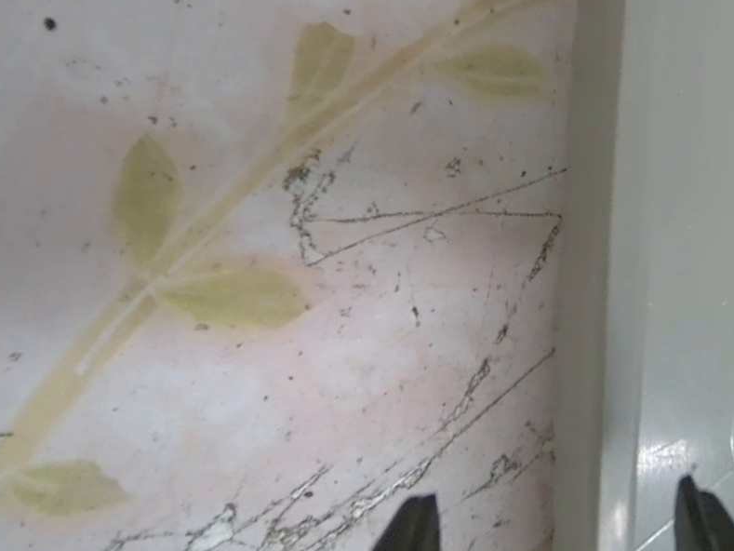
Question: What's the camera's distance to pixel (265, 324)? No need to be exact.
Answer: approximately 16 cm

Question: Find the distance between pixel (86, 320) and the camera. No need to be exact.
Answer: approximately 16 cm

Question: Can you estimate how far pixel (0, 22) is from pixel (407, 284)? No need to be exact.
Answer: approximately 10 cm

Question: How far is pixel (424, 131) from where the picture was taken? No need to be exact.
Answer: approximately 15 cm

